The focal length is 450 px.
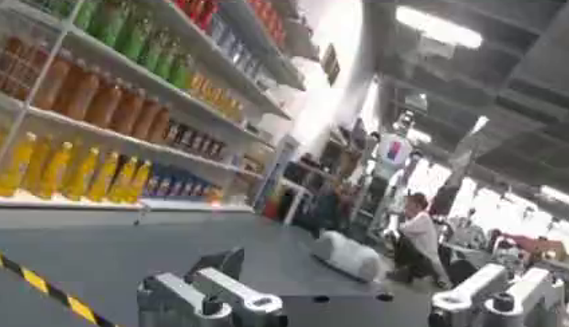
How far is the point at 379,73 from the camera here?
7.941 metres

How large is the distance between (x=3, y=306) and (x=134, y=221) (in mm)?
1388

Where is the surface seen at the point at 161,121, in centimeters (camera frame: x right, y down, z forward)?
(-66.3, -23.3, 248.8)

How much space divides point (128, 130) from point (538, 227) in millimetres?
7033

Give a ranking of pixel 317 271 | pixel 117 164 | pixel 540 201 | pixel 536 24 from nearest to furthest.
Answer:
pixel 117 164 → pixel 317 271 → pixel 536 24 → pixel 540 201

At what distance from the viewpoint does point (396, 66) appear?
789.0cm

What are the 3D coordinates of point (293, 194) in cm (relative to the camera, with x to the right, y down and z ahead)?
(13.3, 42.2, 607.2)

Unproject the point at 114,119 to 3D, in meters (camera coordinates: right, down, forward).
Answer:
(-0.772, -0.202, 2.104)

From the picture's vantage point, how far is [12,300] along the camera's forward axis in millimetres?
1247

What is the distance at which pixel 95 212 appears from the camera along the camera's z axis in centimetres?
219.1

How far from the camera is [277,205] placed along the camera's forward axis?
19.355ft

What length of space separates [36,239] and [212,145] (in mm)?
1965

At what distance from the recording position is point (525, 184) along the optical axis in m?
7.246

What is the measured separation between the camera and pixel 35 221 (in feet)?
5.990

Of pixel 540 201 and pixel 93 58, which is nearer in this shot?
pixel 93 58

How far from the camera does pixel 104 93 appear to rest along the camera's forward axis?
1.954 meters

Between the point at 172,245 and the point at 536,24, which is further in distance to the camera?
the point at 536,24

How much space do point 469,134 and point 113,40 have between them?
272.98 inches

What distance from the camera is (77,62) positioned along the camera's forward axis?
1.777 m

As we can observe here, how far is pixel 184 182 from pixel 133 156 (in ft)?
2.874

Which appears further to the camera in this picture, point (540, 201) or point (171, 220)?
point (540, 201)

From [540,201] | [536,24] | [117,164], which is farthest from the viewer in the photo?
[540,201]

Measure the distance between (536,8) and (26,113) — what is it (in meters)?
5.649
